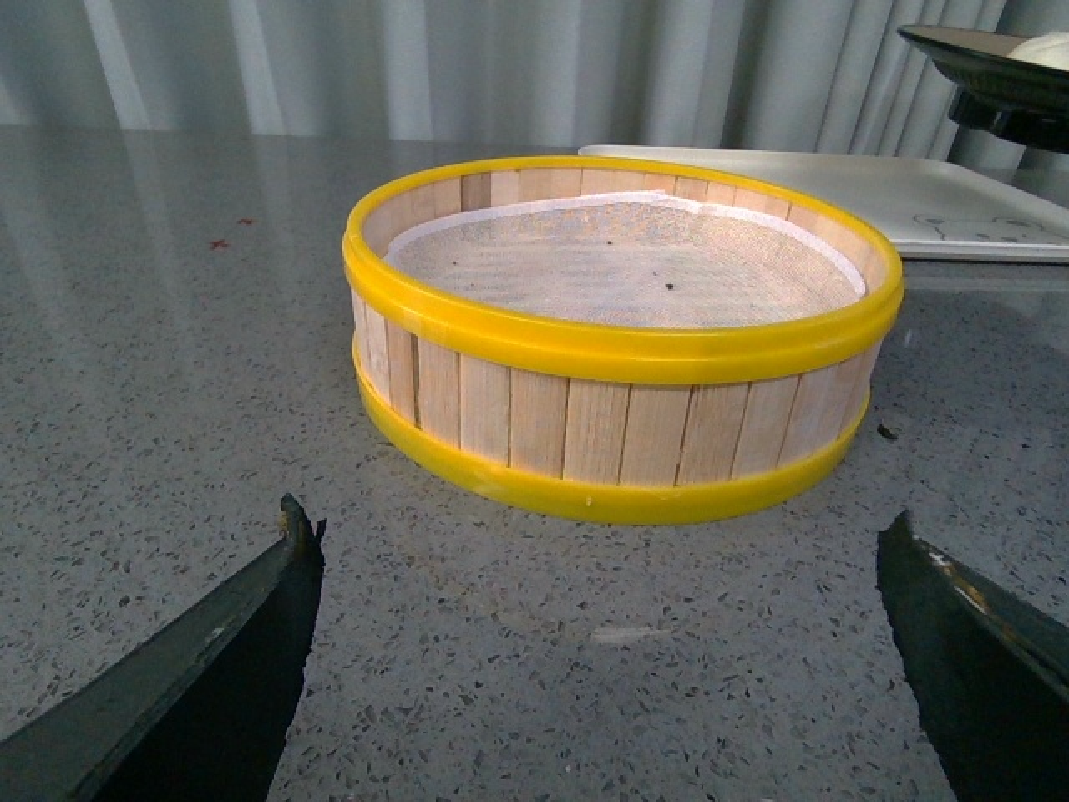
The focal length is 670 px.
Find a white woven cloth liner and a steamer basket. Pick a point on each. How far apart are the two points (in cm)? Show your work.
White woven cloth liner: at (647, 259), depth ≈ 34.0 cm
Steamer basket: at (573, 418), depth ≈ 19.4 cm
Gap across the image ≈ 9.2 cm
Depth gap = 34.0 − 19.4 = 14.6 cm
Distance = √(gap across the image² + depth gap²) = √(9.2² + 14.6²) = 17.3 cm
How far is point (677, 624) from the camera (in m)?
0.180
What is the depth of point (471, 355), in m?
0.194
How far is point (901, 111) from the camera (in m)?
0.685
